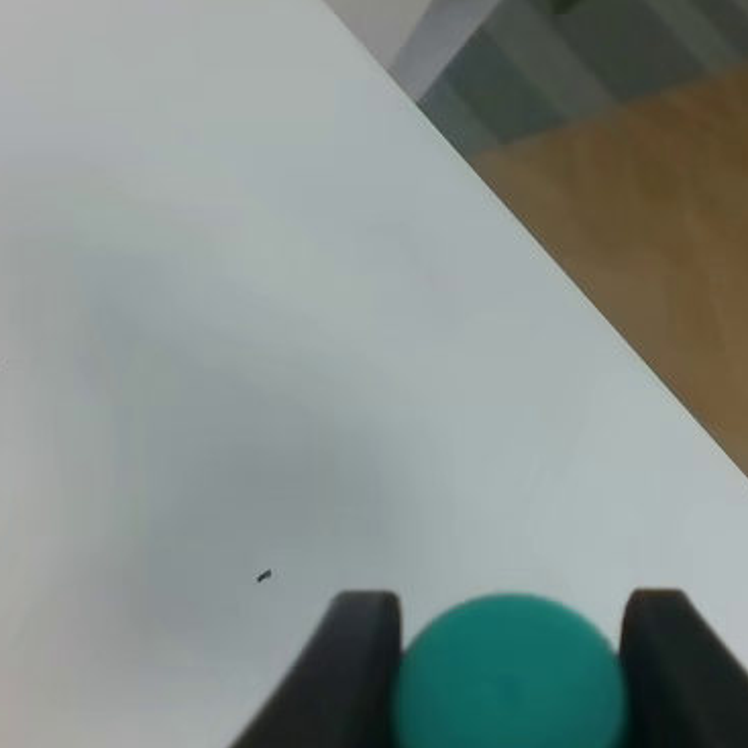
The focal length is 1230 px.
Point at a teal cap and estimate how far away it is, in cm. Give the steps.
Position in the image: (512, 698)
Opposite edges: (394, 728), (626, 728)
Apparent size = 626 - 394 = 232 px
Physical size ~ 1.9 cm
Depth = focal length * physical size / apparent size = 1230 * 1.9 / 232 = 10.1 cm
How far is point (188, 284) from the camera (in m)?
0.509
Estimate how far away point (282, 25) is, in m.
0.640
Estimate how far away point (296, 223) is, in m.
0.563
